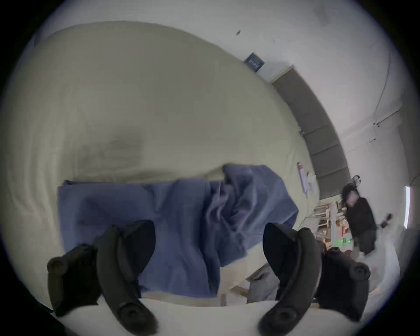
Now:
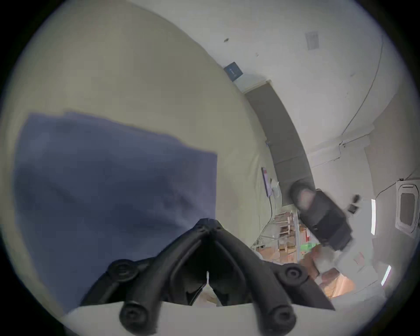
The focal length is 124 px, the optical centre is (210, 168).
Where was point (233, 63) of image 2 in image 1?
[253, 53]
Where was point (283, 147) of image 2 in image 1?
[318, 137]
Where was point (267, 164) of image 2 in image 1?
[303, 158]
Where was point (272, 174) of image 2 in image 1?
[309, 167]
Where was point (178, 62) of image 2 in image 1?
[198, 73]
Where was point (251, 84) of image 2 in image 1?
[275, 72]
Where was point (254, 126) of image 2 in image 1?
[286, 118]
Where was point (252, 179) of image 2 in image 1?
[288, 179]
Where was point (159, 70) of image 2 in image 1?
[182, 89]
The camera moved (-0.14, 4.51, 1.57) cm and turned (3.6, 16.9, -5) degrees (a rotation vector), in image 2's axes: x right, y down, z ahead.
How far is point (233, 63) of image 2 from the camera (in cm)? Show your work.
In image 1: (253, 53)
Lens distortion: too large to triangulate
Depth ≈ 81.2 cm
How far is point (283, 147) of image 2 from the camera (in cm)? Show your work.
In image 1: (318, 137)
Lens distortion: too large to triangulate
Depth ≈ 84.3 cm
